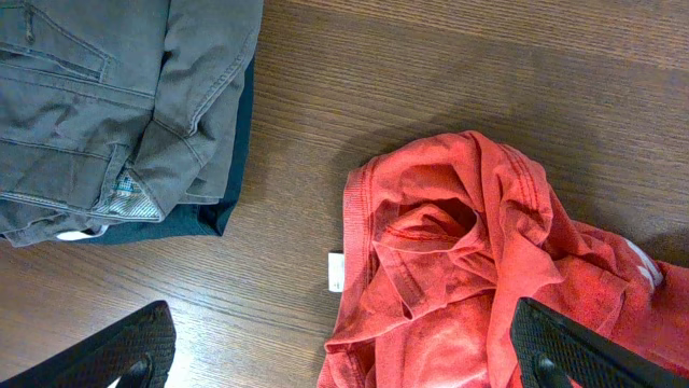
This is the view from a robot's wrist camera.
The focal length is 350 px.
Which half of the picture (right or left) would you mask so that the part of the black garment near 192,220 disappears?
left
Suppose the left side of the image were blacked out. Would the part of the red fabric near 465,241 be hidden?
no
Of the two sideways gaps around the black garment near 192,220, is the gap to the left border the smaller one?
yes
